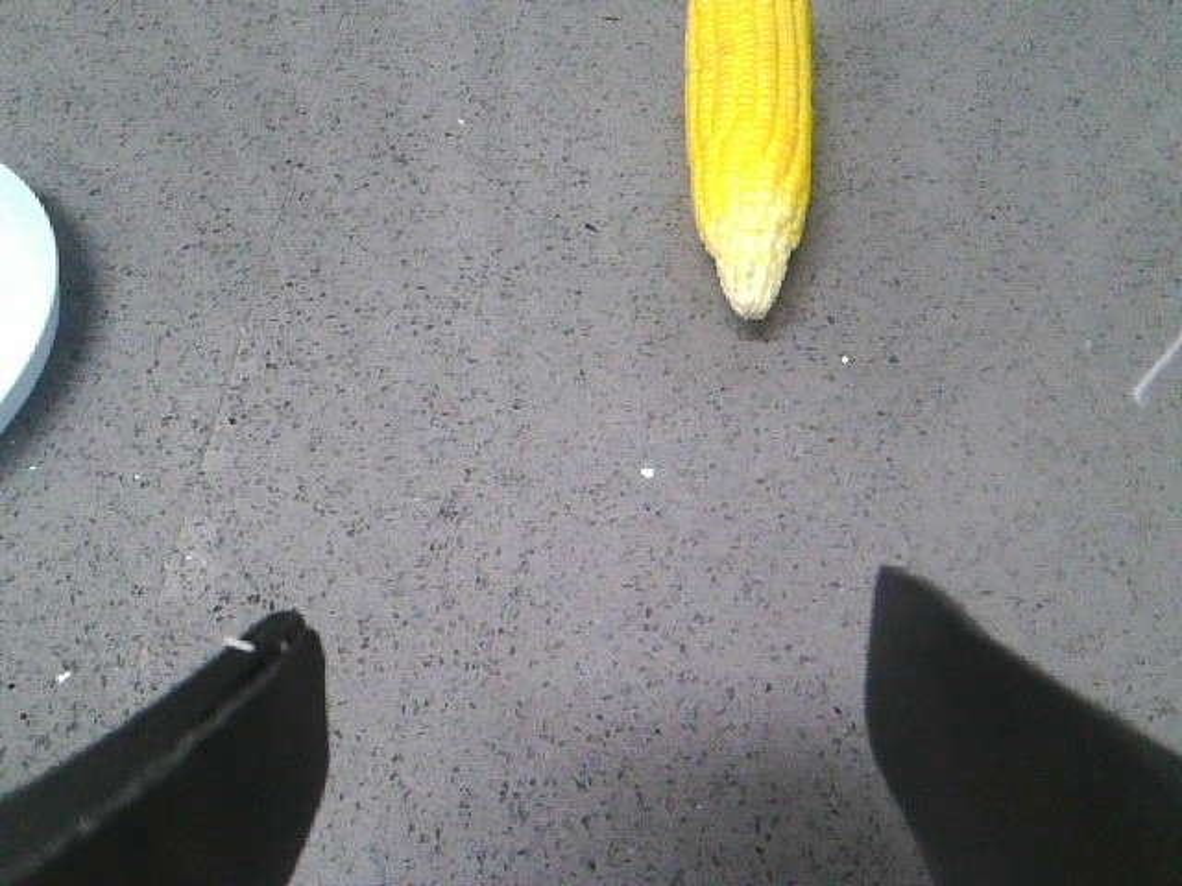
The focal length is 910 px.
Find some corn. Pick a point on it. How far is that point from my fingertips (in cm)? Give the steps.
Where the fingertips would meet: at (608, 670), depth ≈ 11.7 cm
Corn: at (748, 47), depth ≈ 34.8 cm
Forward = object depth - fingertip depth = 34.8 - 11.7 = 23.1 cm
Right of the fingertips ≈ 5.9 cm
Down from the fingertips ≈ -17.4 cm
Straight-line distance = sqrt(forward^2 + right^2 + down^2) = sqrt(23.1^2 + 5.9^2 + (-17.4)^2) = 29.5 cm
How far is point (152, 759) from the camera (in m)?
0.08
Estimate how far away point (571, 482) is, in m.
0.30
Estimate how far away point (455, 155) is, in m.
0.38
